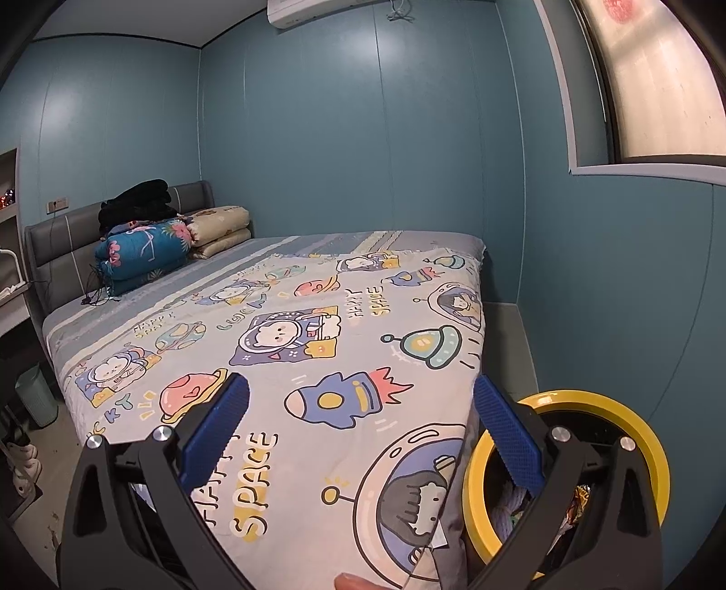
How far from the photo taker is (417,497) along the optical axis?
258mm

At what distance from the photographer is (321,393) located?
18.11 inches

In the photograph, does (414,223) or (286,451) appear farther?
(414,223)

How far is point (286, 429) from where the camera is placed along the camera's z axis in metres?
0.38

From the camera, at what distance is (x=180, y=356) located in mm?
590

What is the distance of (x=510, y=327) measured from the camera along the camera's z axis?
1442 millimetres

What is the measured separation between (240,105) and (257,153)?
0.53m

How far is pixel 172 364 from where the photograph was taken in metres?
0.55

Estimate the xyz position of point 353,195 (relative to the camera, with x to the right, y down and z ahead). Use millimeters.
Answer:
(-62, -675, 1812)

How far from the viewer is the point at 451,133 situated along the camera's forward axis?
1430 mm

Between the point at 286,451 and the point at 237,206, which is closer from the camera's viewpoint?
the point at 286,451

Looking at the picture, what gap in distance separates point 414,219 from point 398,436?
5.141 feet

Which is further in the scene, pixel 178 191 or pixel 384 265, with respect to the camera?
pixel 178 191

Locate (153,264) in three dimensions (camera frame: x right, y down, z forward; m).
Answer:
(-1.240, -0.178, 1.303)

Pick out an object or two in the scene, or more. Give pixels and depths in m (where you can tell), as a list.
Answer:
- bed (290, 318): 0.744 m
- yellow-rimmed bin (644, 436)

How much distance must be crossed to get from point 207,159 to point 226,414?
2830 millimetres

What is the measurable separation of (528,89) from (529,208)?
696mm

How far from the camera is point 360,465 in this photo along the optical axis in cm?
31.1
